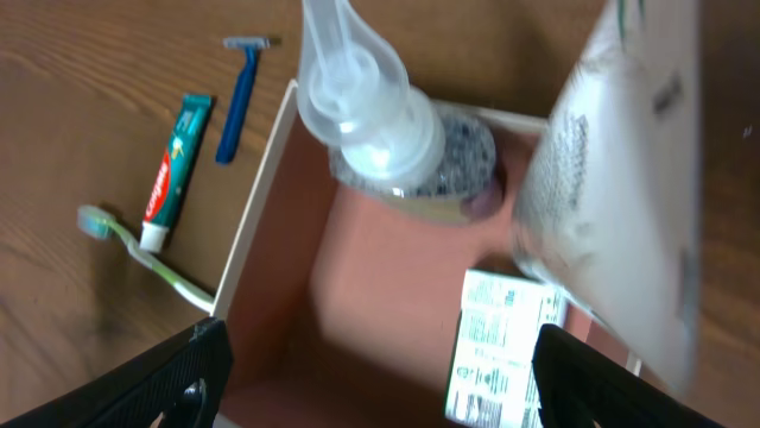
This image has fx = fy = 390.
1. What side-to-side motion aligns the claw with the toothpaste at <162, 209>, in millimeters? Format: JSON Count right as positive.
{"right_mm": -185}
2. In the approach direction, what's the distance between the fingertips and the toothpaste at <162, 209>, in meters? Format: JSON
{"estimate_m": 0.23}
